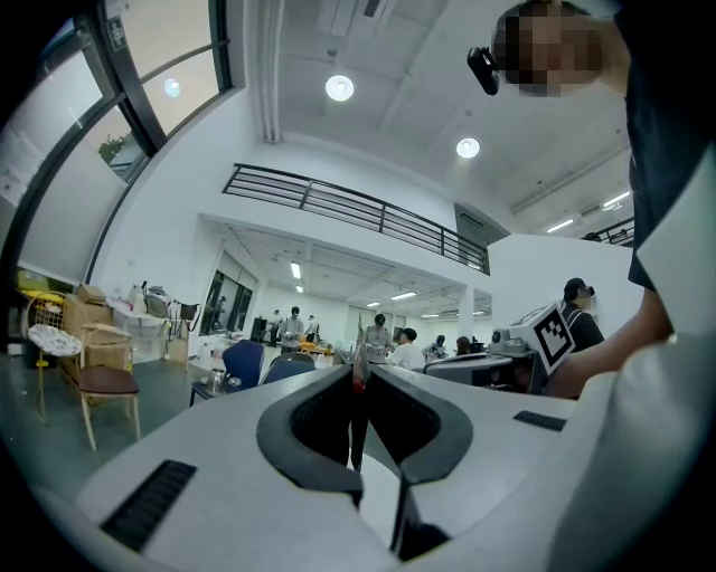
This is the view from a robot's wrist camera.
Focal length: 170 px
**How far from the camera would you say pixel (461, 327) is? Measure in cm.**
359.2 centimeters

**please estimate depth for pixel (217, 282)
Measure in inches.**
162.3 inches

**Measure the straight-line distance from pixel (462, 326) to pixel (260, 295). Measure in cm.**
749.8 centimeters

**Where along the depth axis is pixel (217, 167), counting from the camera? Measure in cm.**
228.3 centimeters

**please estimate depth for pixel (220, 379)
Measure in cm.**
99.2 centimeters

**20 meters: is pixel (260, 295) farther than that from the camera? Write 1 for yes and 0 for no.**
0

